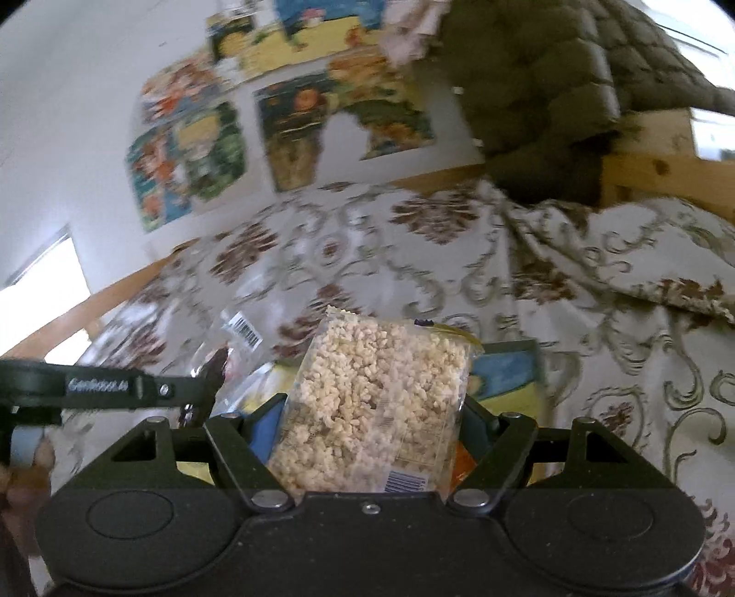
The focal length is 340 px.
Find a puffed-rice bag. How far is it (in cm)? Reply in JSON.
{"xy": [375, 395], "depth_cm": 12.8}
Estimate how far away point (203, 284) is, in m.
0.64
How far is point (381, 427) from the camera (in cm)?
11.9
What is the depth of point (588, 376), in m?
0.26
